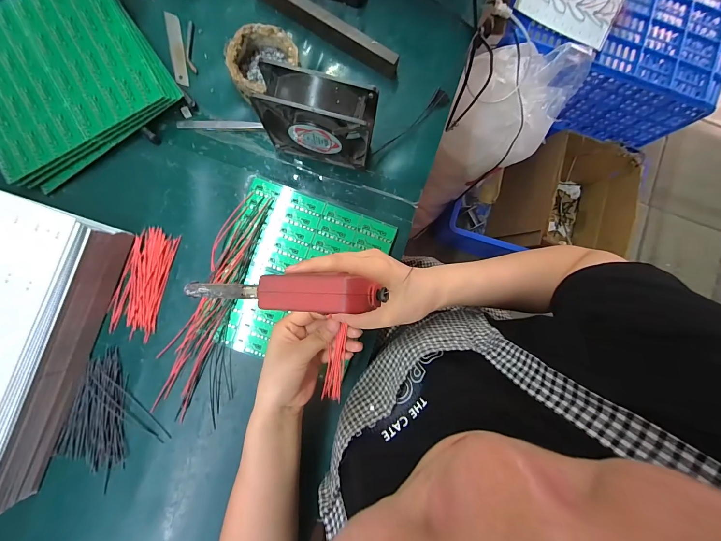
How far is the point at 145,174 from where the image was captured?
0.403 meters

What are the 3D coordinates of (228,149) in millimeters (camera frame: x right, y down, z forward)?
(-172, -158, 412)

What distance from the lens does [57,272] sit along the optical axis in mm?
327

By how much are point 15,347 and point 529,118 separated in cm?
86.2

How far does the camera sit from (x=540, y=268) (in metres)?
0.329

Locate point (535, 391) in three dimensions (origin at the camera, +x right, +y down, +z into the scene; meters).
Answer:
(0.122, 0.085, 0.221)

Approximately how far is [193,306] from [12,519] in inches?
13.43

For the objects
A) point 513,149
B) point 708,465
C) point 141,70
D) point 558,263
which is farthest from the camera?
point 513,149

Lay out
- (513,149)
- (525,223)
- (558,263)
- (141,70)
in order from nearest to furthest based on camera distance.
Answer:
1. (558,263)
2. (141,70)
3. (513,149)
4. (525,223)

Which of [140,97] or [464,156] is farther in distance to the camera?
[464,156]

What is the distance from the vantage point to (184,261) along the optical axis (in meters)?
0.402

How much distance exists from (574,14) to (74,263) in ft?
3.567

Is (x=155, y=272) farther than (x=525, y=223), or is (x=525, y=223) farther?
(x=525, y=223)

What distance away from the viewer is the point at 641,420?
0.557 ft

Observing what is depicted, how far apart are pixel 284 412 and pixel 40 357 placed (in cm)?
26.6

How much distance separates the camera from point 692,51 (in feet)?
2.604

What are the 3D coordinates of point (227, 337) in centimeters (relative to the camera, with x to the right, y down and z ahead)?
(-16.4, 8.3, 39.1)

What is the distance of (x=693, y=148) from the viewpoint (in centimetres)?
120.2

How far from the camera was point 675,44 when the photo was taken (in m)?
0.795

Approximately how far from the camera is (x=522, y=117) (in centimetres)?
64.5

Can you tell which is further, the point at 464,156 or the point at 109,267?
the point at 464,156

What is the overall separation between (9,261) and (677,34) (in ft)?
4.512

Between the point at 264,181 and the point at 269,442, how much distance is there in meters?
0.297
